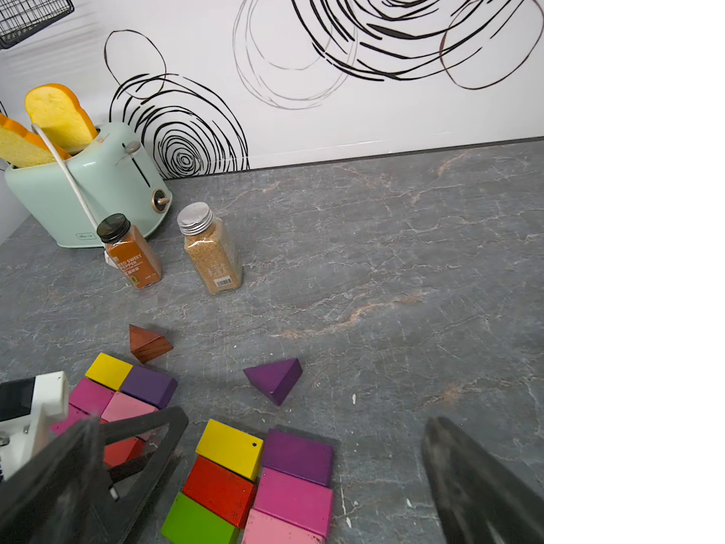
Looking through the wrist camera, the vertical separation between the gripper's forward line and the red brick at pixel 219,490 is 22.0 centimeters down.
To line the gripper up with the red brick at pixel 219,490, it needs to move 4.0 centimeters left.
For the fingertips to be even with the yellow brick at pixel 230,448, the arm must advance 13.5 centimeters.
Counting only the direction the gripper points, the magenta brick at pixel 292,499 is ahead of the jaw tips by 9.4 centimeters.
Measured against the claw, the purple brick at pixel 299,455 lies right.
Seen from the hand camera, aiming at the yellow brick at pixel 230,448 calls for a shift down.
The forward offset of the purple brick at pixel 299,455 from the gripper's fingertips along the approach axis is 12.1 centimeters.
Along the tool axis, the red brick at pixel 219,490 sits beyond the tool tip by 10.8 centimeters.
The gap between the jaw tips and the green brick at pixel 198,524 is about 25.3 centimeters.
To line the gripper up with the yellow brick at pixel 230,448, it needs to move 3.2 centimeters left.
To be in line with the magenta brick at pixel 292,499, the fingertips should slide 2.2 centimeters right.
